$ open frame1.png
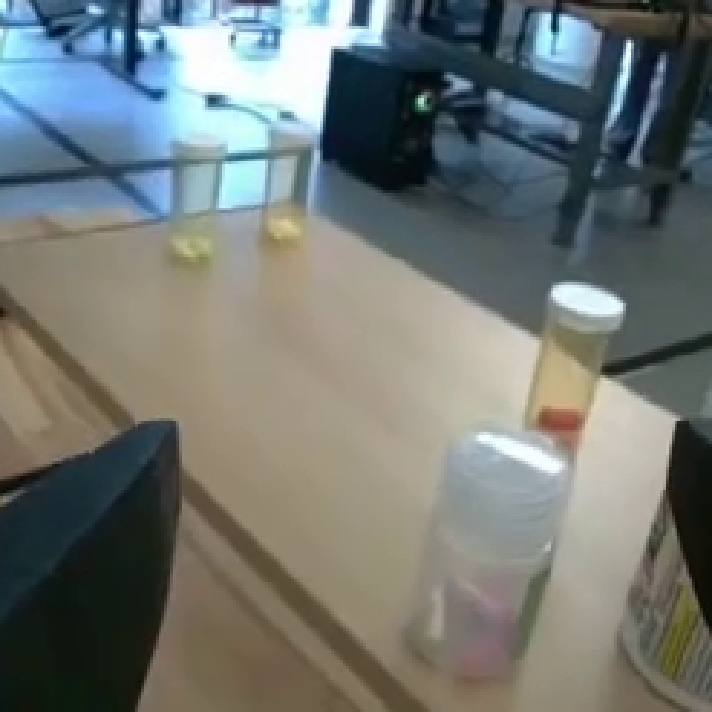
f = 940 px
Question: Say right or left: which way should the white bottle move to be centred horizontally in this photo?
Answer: Left

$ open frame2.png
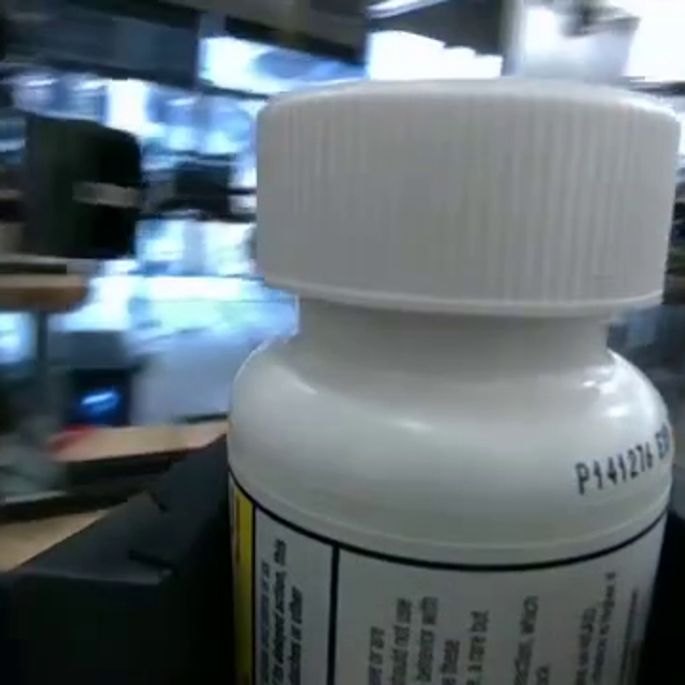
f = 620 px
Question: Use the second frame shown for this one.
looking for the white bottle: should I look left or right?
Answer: Right

